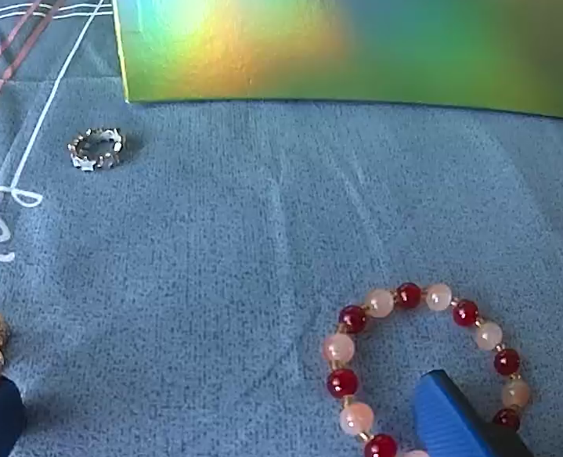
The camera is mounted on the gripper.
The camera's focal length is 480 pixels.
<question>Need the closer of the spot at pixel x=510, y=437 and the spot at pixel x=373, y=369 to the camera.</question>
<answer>spot at pixel x=510, y=437</answer>
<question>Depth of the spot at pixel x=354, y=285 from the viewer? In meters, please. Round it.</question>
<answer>0.14</answer>
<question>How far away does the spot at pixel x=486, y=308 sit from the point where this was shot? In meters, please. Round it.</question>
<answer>0.14</answer>
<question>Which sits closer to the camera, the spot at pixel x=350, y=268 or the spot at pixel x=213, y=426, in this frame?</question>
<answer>spot at pixel x=213, y=426</answer>
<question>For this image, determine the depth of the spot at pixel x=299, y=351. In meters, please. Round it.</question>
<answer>0.13</answer>
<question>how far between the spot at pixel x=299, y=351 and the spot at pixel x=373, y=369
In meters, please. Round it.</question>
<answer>0.02</answer>
